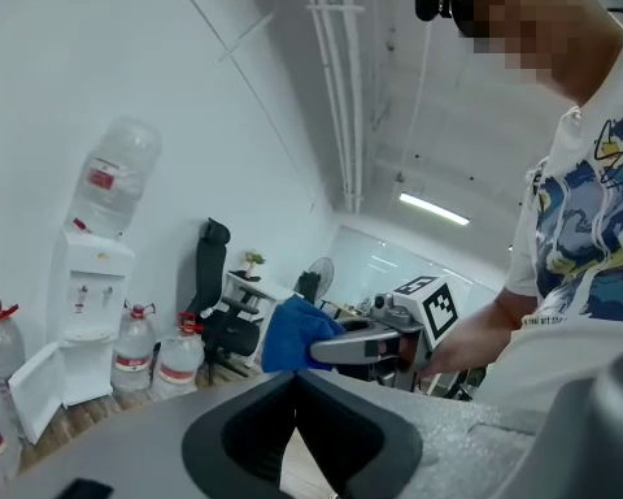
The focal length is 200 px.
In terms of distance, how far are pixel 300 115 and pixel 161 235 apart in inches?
74.22

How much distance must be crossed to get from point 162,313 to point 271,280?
1664 mm

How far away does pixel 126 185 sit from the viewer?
0.594m

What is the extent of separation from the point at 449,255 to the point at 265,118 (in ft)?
14.366

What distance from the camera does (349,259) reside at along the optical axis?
445.3cm

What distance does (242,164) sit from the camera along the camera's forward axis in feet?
5.002

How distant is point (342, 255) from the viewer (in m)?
4.506

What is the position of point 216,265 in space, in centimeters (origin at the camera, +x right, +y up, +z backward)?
(-73.8, -11.8, -140.7)

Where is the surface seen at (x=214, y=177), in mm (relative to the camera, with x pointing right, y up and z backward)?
(-701, 544, -1312)

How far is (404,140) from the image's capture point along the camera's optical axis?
117.07 inches

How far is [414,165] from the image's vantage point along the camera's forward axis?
10.994 feet

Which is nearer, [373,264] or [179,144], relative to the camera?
[179,144]

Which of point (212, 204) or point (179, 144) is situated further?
point (212, 204)

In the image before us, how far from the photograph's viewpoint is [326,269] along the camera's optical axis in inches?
133.54

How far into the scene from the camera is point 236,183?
154.9 cm

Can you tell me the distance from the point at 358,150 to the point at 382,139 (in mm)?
1139

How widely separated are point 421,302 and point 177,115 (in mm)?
1374

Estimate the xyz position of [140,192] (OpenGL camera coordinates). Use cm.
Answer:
(-75.9, 27.4, -69.1)

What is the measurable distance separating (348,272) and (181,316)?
3754 millimetres

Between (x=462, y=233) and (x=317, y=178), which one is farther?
(x=462, y=233)

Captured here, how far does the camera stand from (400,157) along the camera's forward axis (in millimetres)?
3330

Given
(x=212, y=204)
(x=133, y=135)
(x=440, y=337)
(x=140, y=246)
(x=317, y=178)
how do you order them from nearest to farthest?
(x=440, y=337) → (x=133, y=135) → (x=140, y=246) → (x=212, y=204) → (x=317, y=178)

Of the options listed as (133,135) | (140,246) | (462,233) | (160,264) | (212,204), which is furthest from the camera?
(462,233)
